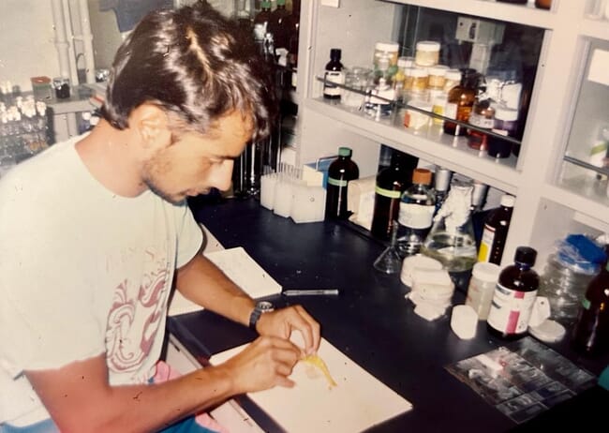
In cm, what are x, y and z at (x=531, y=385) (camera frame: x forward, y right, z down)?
(105, 43, 32)

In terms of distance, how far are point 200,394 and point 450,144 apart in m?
0.77

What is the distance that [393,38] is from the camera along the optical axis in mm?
1703

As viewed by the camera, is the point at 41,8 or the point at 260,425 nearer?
the point at 260,425

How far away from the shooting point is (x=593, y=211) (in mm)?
1049

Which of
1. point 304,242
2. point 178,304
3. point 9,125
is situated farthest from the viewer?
point 9,125

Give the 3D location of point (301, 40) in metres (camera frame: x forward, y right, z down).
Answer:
(1.61, -0.01, -0.51)

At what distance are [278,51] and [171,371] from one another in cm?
104

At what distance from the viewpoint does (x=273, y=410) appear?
0.95 metres

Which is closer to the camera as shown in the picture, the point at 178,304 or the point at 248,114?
the point at 248,114

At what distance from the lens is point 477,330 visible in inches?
48.0

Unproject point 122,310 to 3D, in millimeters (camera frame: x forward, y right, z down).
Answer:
(1014, -332, 172)

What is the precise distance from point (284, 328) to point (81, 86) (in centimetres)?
155

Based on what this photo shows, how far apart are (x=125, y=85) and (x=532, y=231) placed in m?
0.85

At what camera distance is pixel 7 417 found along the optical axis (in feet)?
3.22

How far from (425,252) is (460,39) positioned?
65 centimetres

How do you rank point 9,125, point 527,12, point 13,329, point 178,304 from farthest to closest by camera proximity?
point 9,125 → point 178,304 → point 527,12 → point 13,329

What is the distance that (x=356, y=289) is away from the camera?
1334mm

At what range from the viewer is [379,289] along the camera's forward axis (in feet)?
4.42

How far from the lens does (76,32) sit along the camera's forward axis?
6.99 feet

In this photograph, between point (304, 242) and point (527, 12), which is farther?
point (304, 242)

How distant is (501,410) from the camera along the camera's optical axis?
3.24 ft

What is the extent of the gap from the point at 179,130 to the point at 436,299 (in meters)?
0.70
